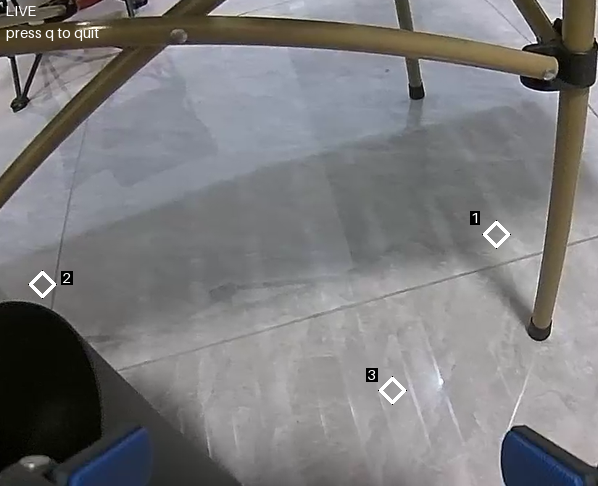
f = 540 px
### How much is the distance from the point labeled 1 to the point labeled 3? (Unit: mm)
220 millimetres

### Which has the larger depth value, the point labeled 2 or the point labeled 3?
the point labeled 2

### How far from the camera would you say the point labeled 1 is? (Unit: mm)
583 millimetres

